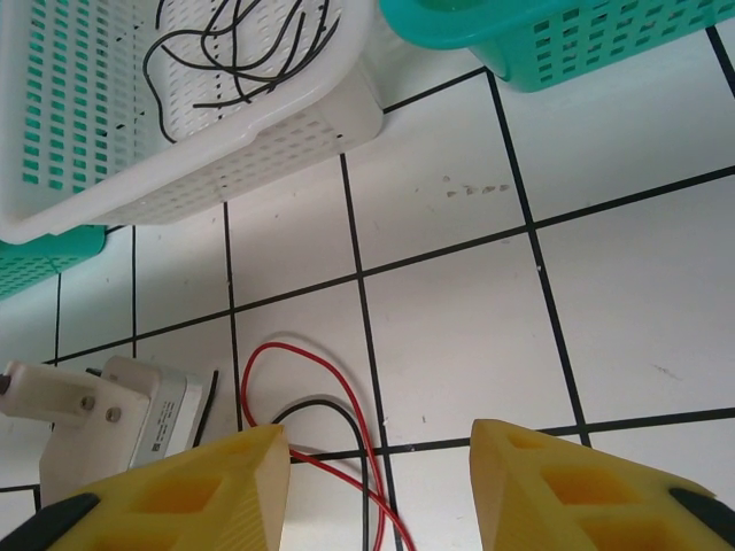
> Which of the white basket at column 287, row 138 and the teal basket at column 551, row 46 is the camera farther from?
white basket
> Which of pixel column 30, row 437 and pixel column 691, row 156 is the camera farther from?
pixel column 30, row 437
> Which of pixel column 330, row 222 and pixel column 636, row 219 is the camera farther from?
pixel column 330, row 222
> Which of pixel column 484, row 45 and pixel column 618, row 269 is the camera farther from?
pixel column 618, row 269
> What distance is pixel column 696, row 421 from the camera at? Use centimetres.
18.8
> Between the white basket at column 287, row 138 and pixel column 30, row 437, how far is it? Use centimetres.
35.7
